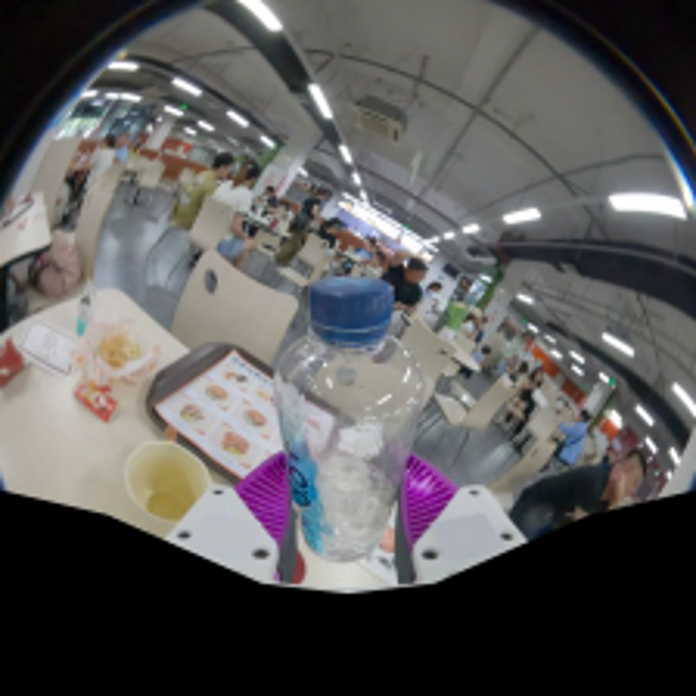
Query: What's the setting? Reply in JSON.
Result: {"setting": "busy indoor dining area"}
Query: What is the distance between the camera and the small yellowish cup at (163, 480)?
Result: 0.22m.
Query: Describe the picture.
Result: A gripper with purple fingers holds a clear plastic bottle over a table with a tray, a cup and some food, in a busy dining area with people seated in the background.
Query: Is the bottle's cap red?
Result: No, it's blue.
